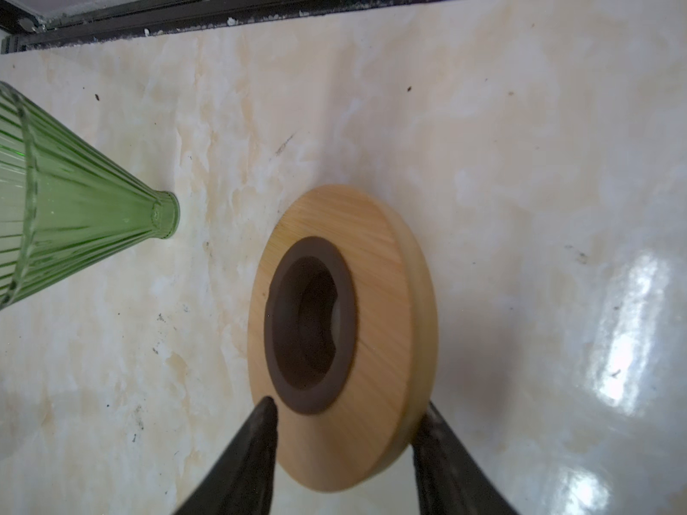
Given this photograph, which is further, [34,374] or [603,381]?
[34,374]

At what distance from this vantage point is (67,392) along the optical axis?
0.263 m

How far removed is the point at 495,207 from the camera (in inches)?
4.34

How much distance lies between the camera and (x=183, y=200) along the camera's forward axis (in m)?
0.191

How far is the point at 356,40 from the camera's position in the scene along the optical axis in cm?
13.4

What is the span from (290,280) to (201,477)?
0.502ft

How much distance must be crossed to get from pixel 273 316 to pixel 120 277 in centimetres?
18.1

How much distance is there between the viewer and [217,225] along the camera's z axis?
0.580 feet

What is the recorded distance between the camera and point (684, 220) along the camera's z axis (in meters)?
0.088

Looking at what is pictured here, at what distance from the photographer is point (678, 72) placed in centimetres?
8.7

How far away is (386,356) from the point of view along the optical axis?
0.081 meters

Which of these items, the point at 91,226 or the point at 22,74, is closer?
the point at 91,226

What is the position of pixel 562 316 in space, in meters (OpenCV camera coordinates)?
(0.076, 0.019, 0.102)

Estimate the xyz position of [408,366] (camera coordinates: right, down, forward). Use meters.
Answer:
(0.017, 0.026, 0.077)

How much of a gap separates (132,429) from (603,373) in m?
0.283

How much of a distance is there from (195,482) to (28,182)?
0.590 ft

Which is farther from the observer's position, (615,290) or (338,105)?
(338,105)
